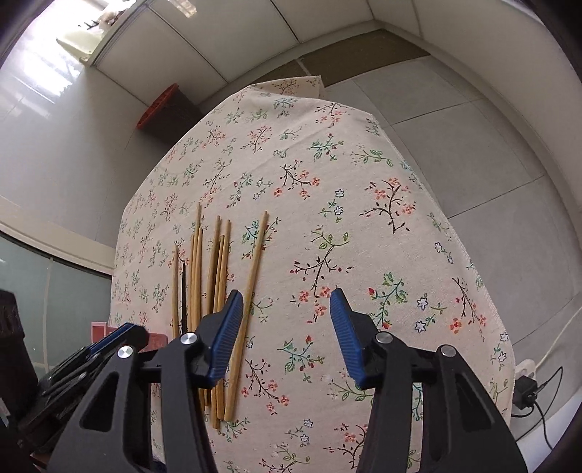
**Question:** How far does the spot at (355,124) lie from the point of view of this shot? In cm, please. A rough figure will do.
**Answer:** 23 cm

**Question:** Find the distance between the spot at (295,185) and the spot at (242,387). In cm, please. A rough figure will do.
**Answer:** 22 cm

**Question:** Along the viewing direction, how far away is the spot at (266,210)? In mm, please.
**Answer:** 248 mm

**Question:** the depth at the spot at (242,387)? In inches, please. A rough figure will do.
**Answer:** 8 in

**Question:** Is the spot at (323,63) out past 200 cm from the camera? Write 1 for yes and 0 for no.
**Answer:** 0

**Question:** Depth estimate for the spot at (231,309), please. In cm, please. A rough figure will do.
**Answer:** 10 cm

